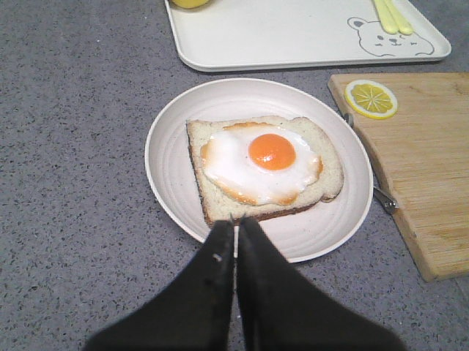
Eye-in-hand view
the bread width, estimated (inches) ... 5
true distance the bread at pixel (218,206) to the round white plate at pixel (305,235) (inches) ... 3
